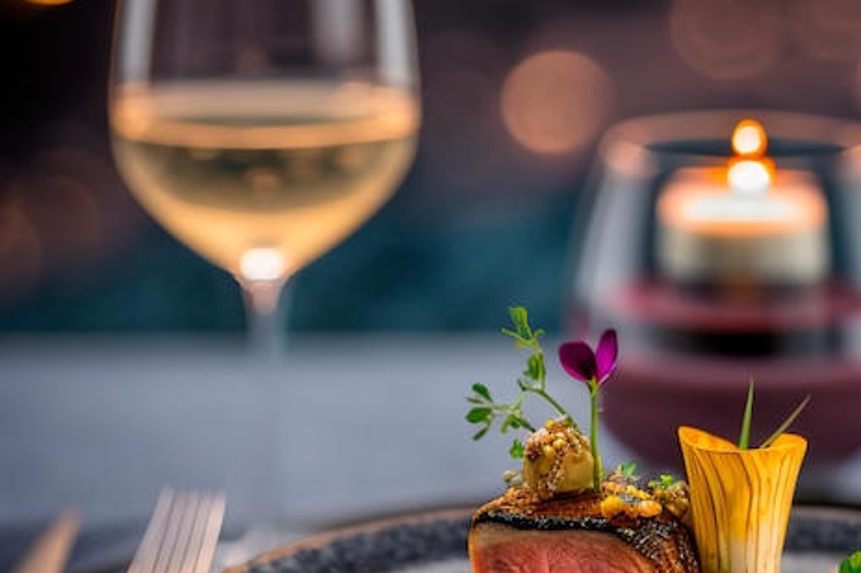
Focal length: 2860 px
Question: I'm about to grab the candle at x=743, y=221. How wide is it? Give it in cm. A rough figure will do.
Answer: About 5 centimeters.

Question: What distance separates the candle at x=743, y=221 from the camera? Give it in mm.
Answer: About 925 millimeters.

